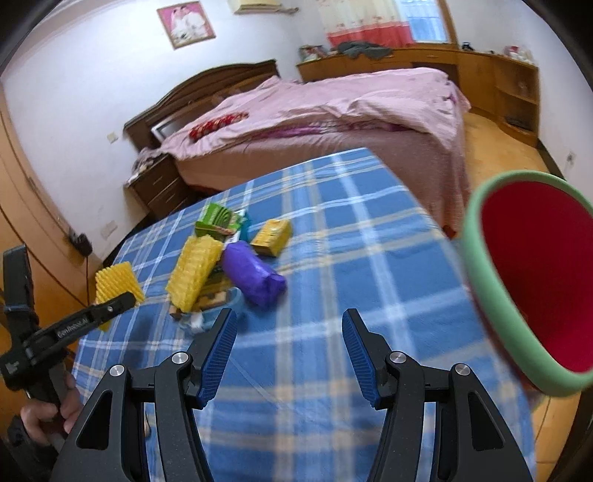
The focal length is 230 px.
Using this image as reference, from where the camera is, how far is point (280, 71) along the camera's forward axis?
2.430 meters

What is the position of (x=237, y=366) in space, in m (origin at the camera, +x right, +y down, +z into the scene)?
(-0.043, 0.089, 0.163)

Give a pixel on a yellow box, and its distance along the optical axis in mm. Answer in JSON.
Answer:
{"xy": [272, 231], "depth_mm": 239}

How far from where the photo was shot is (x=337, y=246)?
21.6 cm

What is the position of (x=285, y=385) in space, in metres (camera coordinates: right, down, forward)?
(-0.004, 0.092, 0.141)

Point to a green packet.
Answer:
[217,218]

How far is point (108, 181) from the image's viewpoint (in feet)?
4.718

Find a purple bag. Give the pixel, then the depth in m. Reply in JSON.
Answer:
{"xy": [254, 272], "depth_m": 0.188}

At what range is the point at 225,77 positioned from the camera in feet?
6.191

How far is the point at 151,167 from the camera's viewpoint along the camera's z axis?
4.738ft

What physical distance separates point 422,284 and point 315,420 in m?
0.125

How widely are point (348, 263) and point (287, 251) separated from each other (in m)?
0.066

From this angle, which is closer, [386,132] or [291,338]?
[291,338]

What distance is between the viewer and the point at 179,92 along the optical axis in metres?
1.605

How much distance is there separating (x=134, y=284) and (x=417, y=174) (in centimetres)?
74.3

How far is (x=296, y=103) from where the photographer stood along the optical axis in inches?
44.87

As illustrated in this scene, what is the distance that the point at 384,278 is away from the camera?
0.571 feet

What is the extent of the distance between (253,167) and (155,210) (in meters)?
1.045

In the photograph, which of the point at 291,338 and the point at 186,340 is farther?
the point at 186,340
